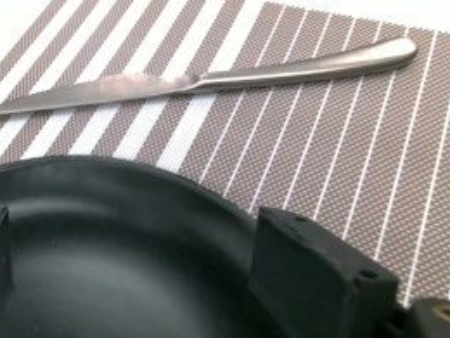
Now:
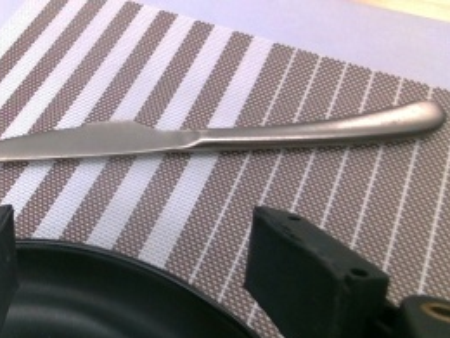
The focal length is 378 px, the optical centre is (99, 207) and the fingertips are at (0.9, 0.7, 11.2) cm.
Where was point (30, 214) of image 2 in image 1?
[55, 151]
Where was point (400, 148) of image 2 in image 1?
[378, 78]
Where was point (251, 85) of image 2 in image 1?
[245, 36]
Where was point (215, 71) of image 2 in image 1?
[213, 28]
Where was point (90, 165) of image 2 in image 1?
[106, 110]
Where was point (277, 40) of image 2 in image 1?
out of view
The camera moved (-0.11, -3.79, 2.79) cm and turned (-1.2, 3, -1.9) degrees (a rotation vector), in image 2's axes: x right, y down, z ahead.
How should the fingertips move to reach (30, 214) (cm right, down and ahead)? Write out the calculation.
In image 1: (55, 151)
Lens distortion: small
Without the rotation = (55, 151) rotated by (1.2, -3, 1.9) degrees = (37, 141)
Disparity in y = 141 − 214 = -73 px
Pixels from centre = 141 − 207 = -66 px
Depth = (focal length × move down − pixels from centre × move ahead) / disparity = (378 × (-3.79) − (-66) × 2.79) / (-73) = (-1432.62 − (-184.14)) / (-73) = -1248.48 / (-73) = 17.1 cm
Right of the camera = (x − centre x) × depth / focal length = (30 − 99) × 17.1 / 378 = -3.1 cm
Down from the camera = (y − centre y) × depth / focal length = (214 − 207) × 17.1 / 378 = 0.3 cm
From the fingertips = (right, down, depth) − fingertips = (-3.1, 0.3, 17.1) − (0.9, 0.7, 11.2) = (-4.0, -0.4, 5.9) cm
Is that point where the fingertips would close? no
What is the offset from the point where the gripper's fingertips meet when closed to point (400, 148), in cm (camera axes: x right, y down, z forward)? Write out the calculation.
In image 1: (378, 78)
Lens distortion: small
Without the rotation = (378, 78) rotated by (1.2, -3, 1.9) degrees = (354, 83)
Disparity in y = 83 − 148 = -65 px
Pixels from centre = 83 − 207 = -124 px
Depth = (focal length × move down − pixels from centre × move ahead) / disparity = (378 × (-3.79) − (-124) × 2.79) / (-65) = (-1432.62 − (-345.96)) / (-65) = -1086.66 / (-65) = 16.7 cm
Right of the camera ≈ 13.5 cm
Down from the camera ≈ -2.6 cm
From the fingertips = (right, down, depth) − fingertips = (13.5, -2.6, 16.7) − (0.9, 0.7, 11.2) = (12.6, -3.3, 5.5) cm
Is that point where the fingertips would close? no
